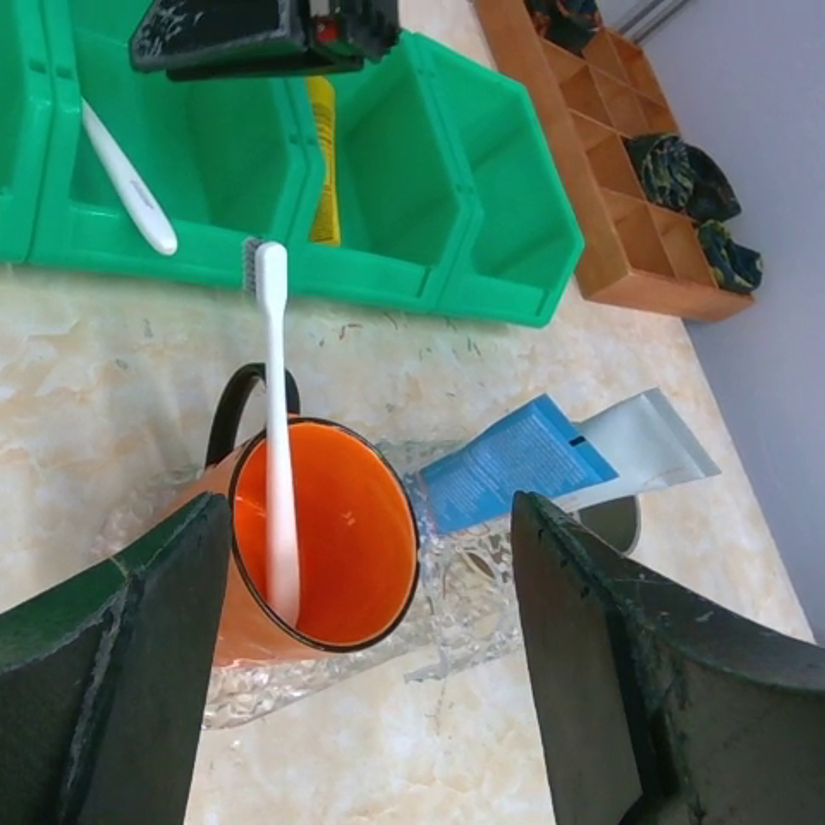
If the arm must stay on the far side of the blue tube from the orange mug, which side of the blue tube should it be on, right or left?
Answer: right
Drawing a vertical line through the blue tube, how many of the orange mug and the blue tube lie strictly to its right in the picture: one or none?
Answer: none
